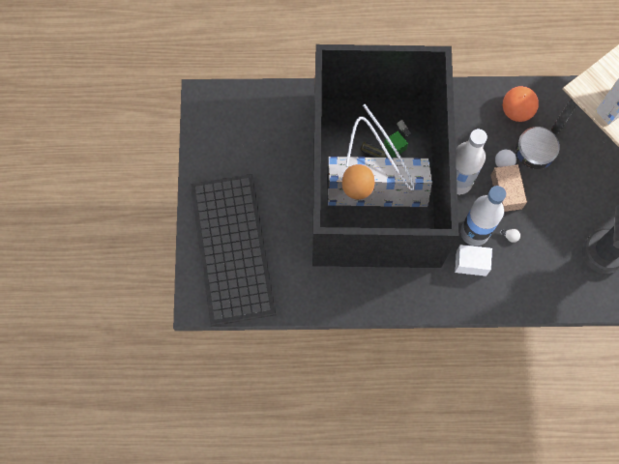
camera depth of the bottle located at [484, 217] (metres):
1.70
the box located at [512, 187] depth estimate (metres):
1.84
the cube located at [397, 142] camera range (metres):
1.87
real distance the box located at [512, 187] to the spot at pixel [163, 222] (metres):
1.17
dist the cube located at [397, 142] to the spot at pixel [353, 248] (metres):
0.29
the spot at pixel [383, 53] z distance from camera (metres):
1.74
